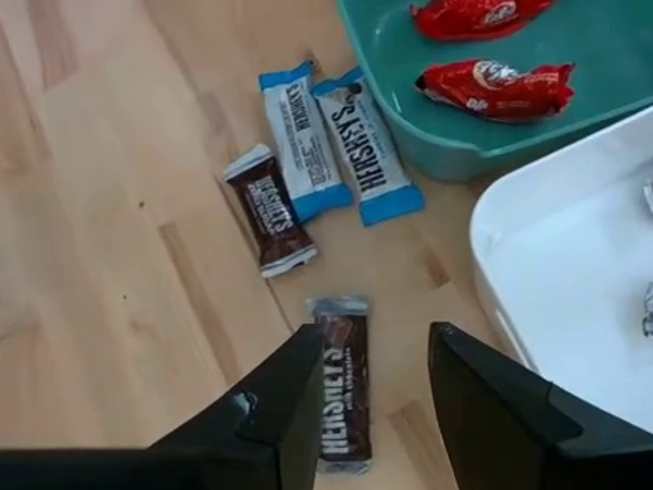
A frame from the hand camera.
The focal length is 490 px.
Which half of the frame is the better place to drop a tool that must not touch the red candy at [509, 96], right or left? Left
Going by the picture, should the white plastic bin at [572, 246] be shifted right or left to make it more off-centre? Right
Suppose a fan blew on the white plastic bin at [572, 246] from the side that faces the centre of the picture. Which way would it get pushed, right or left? Right
